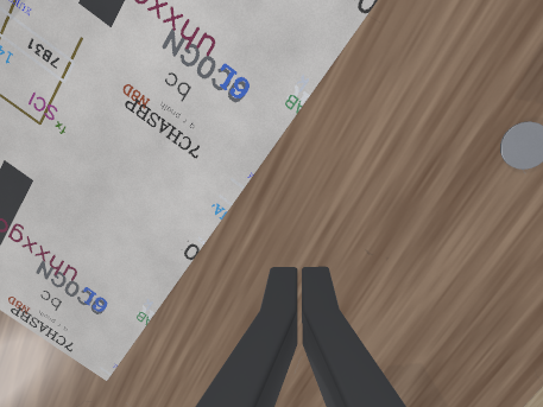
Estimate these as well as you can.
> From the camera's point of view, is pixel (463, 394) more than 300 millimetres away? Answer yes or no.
no
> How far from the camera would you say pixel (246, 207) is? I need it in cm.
21.0 centimetres or so.
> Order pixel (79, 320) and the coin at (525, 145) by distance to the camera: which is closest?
The coin at (525, 145) is the nearer one.
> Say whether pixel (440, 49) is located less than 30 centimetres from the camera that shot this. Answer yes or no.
yes
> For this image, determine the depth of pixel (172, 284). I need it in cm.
23.3 centimetres, roughly.
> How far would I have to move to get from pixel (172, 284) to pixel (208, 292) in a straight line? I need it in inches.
It's about 0.9 inches.
